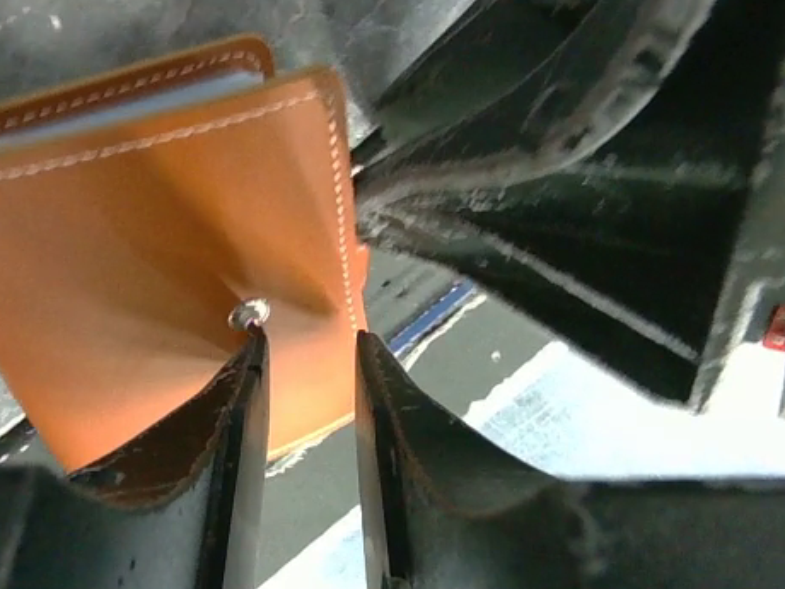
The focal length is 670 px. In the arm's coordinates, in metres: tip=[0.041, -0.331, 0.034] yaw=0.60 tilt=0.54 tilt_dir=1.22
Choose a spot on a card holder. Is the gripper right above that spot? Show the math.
Card holder: at (98, 215)
Going straight down, the gripper lands at: (301, 342)
Gap right in the image ≈ -0.038 m
Gap up in the image ≈ 0.043 m
Image right, in the arm's axes = (cos(yaw), sin(yaw)) = (cos(0.60), sin(0.60)) = (0.825, 0.565)
Image up, in the arm's axes = (-sin(yaw), cos(yaw)) = (-0.565, 0.825)
Move = gap right × image right + gap up × image up = -0.038 × (0.825, 0.565) + 0.043 × (-0.565, 0.825) = (-0.056, 0.014) m
Target = tip + move = (0.041, -0.331) + (-0.056, 0.014) = (-0.015, -0.317) m
Length of the move = √((-0.056)² + 0.014²) = 0.058 m
Lined up (within 0.02 m)? 0.058 ≥ 0.02, so no
